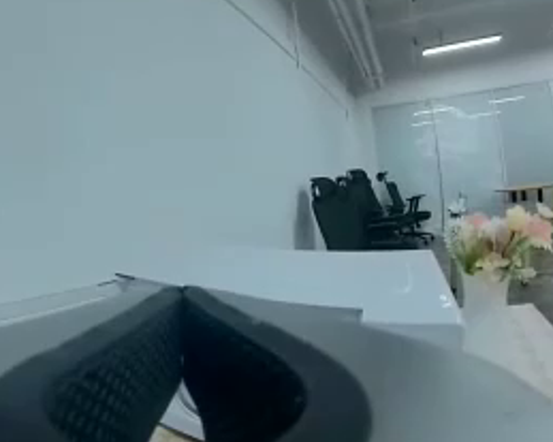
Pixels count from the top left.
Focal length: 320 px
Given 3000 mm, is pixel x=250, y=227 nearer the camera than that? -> yes
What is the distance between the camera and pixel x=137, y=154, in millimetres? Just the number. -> 911
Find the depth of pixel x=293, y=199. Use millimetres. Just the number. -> 2279
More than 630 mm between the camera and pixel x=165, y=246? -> yes
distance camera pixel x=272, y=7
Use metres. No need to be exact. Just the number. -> 2.04
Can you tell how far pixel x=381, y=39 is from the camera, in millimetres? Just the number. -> 5060
